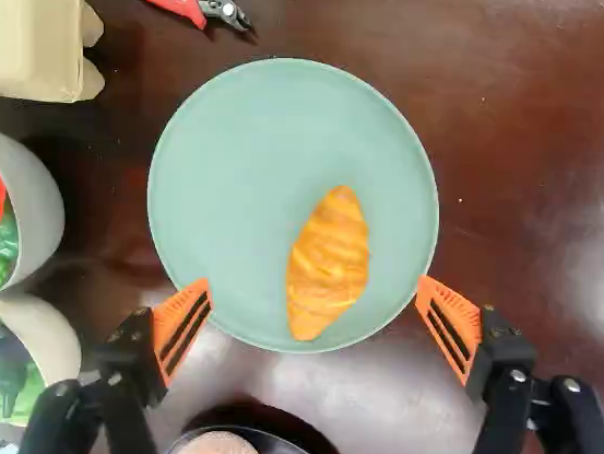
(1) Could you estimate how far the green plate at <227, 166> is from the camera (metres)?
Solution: 0.234 m.
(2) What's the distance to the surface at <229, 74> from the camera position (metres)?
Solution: 0.207 m.
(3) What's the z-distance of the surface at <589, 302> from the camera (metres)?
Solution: 0.206 m.
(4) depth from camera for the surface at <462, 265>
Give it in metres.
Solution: 0.221 m.
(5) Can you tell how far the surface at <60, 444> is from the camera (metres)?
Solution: 0.086 m.
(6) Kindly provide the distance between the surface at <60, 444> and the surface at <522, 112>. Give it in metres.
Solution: 0.312 m.
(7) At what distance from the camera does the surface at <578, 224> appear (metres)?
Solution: 0.195 m.
